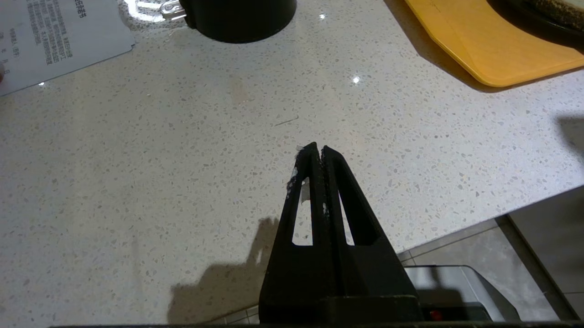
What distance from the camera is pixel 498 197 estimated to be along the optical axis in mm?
261

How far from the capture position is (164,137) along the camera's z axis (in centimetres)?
29.2

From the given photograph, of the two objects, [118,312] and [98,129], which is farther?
[98,129]

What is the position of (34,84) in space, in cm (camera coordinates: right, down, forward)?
(-28.3, -8.9, 32.4)

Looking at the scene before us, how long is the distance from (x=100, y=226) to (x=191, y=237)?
8.1 cm

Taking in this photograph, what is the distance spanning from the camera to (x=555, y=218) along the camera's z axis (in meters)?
0.872

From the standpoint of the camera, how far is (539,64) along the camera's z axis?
0.323m

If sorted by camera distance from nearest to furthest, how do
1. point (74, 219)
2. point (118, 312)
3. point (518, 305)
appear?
1. point (118, 312)
2. point (74, 219)
3. point (518, 305)

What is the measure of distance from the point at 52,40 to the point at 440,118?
45.1cm

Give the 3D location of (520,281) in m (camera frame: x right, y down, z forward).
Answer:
(0.784, 0.402, 1.011)

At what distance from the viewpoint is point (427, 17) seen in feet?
1.060

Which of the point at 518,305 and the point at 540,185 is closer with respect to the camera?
the point at 540,185

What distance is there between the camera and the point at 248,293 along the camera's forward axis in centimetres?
23.0

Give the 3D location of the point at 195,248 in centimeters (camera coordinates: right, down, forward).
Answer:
(-8.1, 6.9, 24.5)

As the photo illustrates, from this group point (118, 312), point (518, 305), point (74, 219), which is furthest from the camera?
point (518, 305)

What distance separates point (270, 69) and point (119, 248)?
228 millimetres

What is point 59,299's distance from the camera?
0.229 metres

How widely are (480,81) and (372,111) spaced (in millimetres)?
119

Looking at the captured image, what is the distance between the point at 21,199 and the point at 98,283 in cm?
11.5

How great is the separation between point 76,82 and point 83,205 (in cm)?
15.1

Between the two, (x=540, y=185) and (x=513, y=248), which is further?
(x=513, y=248)

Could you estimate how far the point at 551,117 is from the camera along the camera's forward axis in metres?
0.297

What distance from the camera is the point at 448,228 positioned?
0.250 metres
